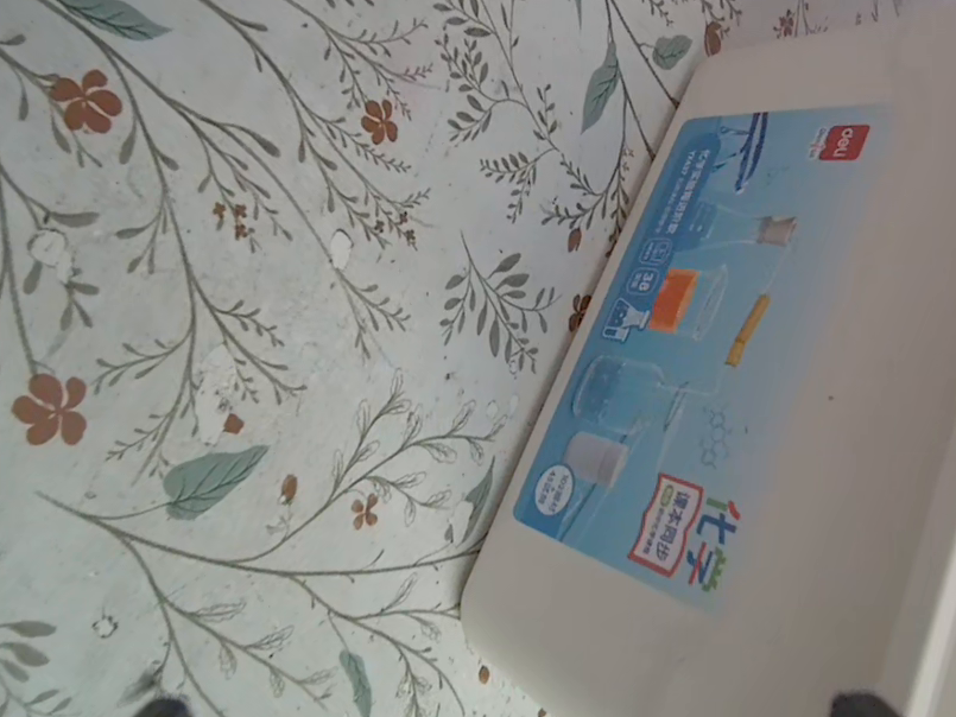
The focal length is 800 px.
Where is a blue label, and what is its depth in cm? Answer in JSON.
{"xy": [665, 429], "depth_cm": 28.4}
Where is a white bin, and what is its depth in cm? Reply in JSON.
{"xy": [816, 497], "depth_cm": 23.5}
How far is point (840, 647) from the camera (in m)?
0.210
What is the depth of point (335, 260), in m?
0.264
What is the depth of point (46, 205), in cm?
20.4
